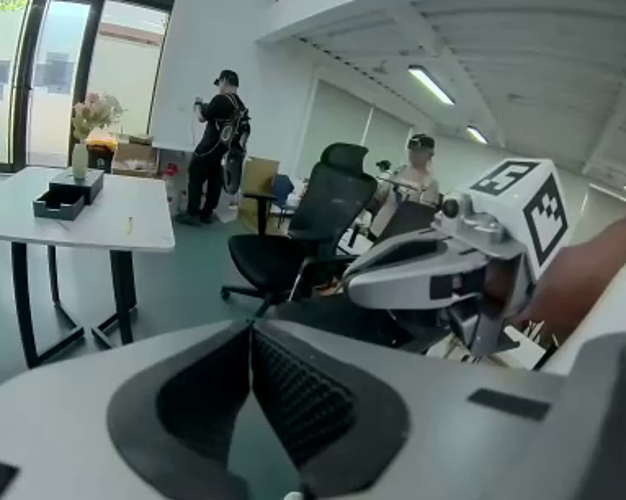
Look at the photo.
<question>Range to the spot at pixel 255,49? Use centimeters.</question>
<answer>Roughly 264.4 cm.</answer>
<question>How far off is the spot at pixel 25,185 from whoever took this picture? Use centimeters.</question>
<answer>Roughly 50.6 cm.</answer>
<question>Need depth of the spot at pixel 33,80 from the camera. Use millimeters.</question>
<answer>Roughly 1259 mm.</answer>
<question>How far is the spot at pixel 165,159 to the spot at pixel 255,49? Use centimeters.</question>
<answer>Roughly 202.9 cm.</answer>
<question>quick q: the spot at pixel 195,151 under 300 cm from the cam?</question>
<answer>Yes.</answer>
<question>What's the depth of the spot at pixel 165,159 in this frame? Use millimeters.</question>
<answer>Roughly 2367 mm.</answer>
